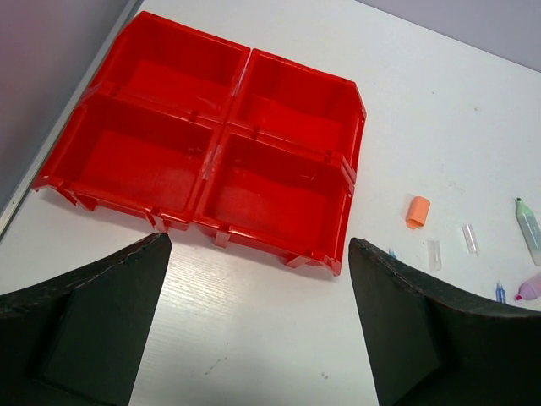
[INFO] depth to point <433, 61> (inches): 23.0
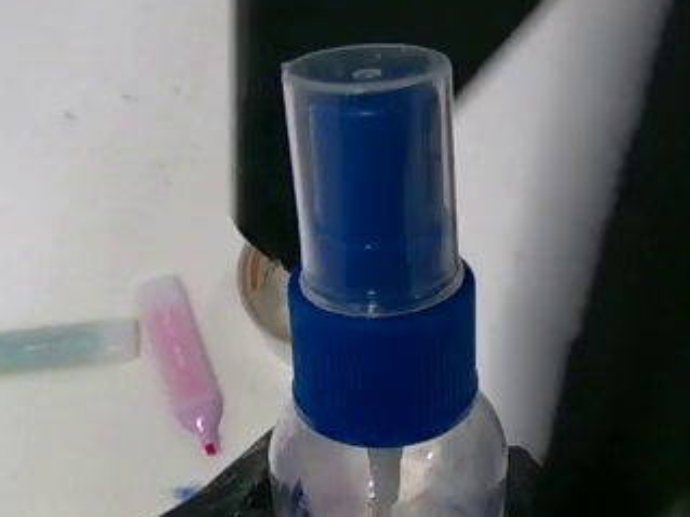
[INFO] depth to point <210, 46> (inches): 21.7
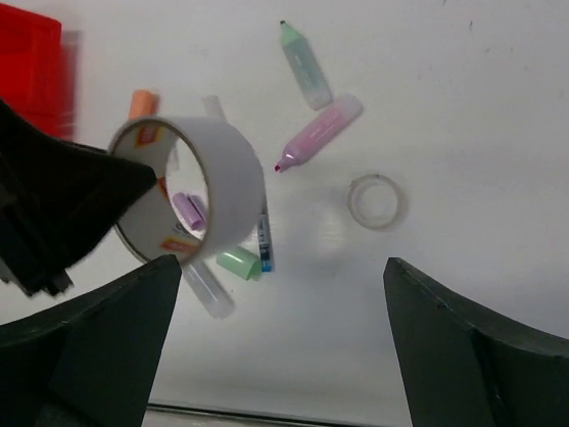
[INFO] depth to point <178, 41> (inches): 18.3
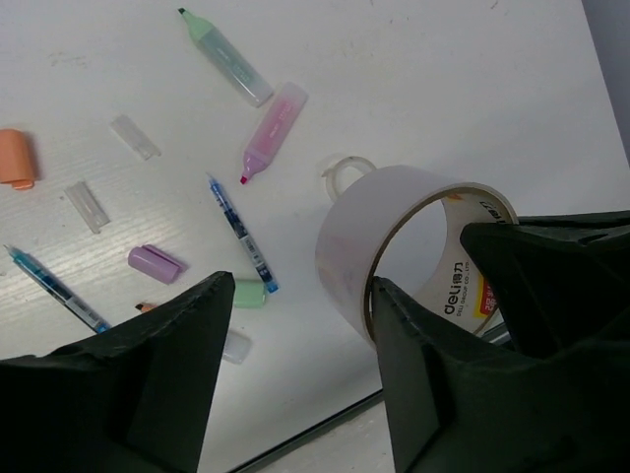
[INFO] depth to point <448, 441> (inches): 2.6
